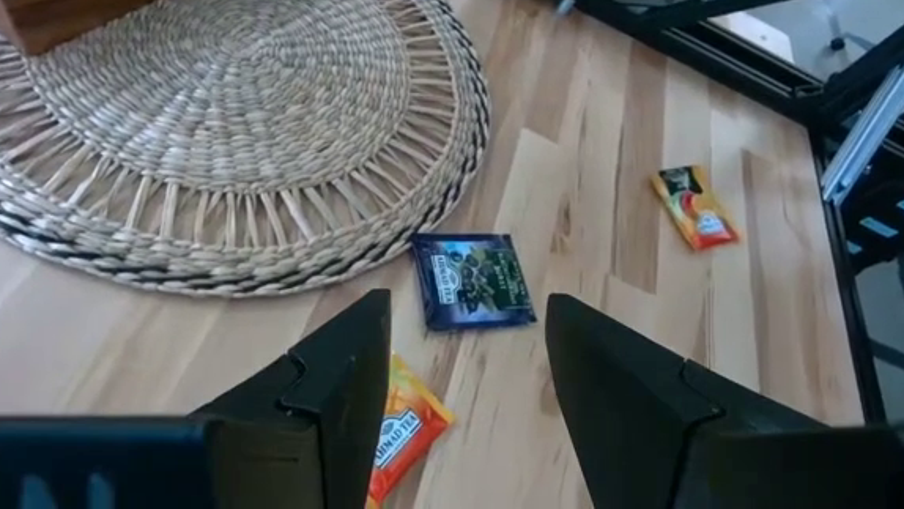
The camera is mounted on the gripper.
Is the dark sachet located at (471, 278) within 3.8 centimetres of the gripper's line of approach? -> no
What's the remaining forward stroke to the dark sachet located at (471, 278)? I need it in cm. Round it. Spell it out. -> twenty centimetres
